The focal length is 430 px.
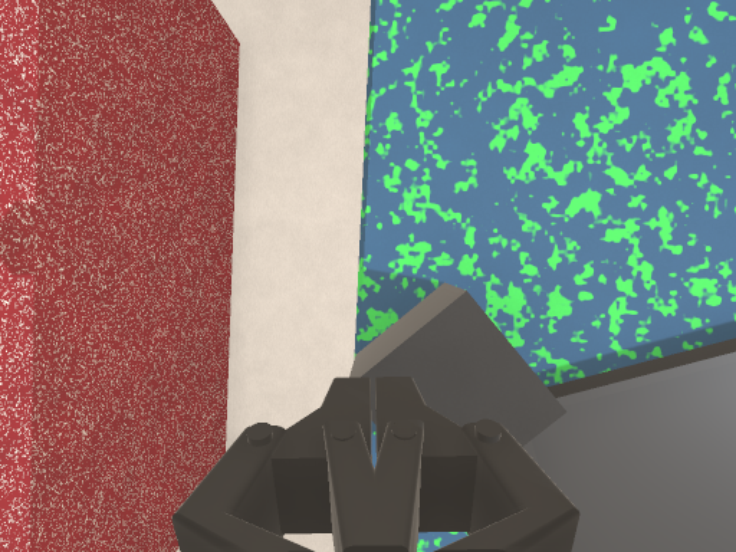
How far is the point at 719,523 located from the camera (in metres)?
0.153

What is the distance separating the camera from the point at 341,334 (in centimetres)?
98.7

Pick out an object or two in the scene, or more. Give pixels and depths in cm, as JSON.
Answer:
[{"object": "block", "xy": [460, 365], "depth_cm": 11.5}]

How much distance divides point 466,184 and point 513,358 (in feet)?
0.224

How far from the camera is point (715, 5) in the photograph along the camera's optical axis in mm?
149

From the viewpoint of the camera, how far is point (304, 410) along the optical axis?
997 mm

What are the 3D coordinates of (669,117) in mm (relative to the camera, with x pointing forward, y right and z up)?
(151, 106, 56)

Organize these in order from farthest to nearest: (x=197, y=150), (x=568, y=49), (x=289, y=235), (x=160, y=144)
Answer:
(x=289, y=235) > (x=197, y=150) > (x=160, y=144) > (x=568, y=49)

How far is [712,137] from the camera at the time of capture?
0.495 ft

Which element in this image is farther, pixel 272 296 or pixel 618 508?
pixel 272 296

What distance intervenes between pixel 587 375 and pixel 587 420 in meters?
0.016

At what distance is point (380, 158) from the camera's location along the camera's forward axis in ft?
0.510

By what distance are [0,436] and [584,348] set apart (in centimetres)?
50.3

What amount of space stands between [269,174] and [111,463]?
25.30 inches

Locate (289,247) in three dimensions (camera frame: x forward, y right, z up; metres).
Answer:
(0.984, -0.180, 0.064)

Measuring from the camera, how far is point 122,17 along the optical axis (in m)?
0.550

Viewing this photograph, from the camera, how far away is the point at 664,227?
153 millimetres
